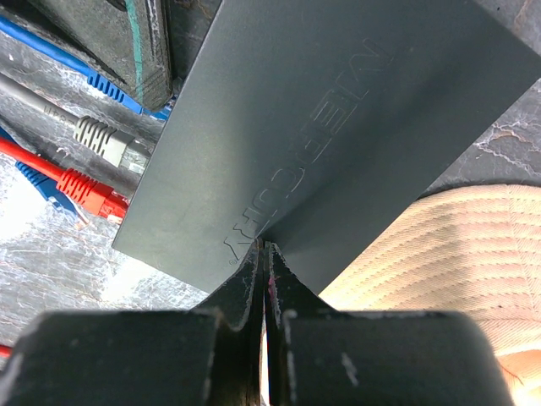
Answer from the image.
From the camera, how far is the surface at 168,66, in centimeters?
11.6 cm

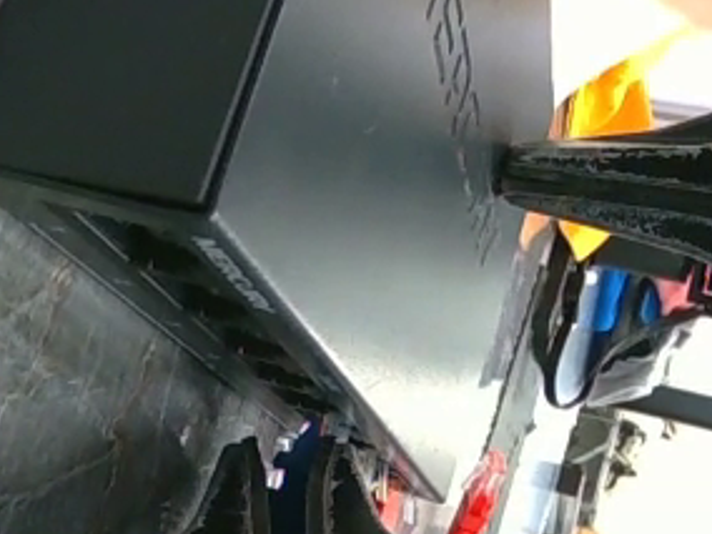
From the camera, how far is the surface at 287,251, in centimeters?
9.3 cm

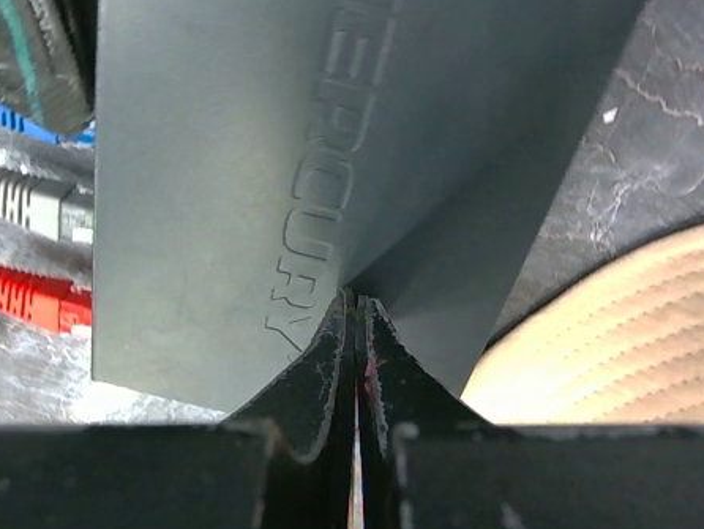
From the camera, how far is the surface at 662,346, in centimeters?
15.7 cm

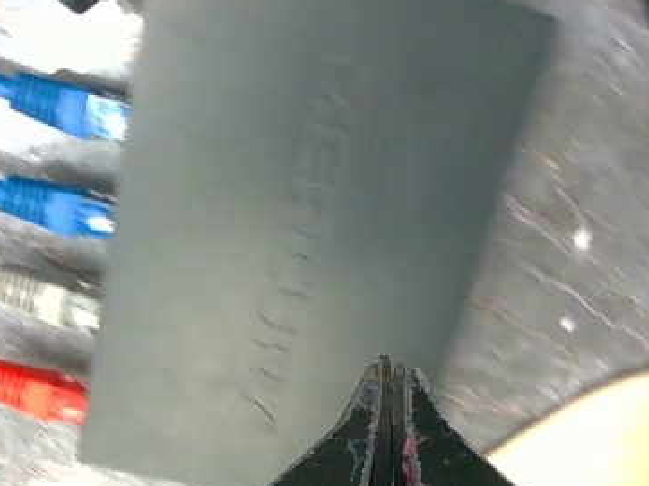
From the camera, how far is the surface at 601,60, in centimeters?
19.8 cm

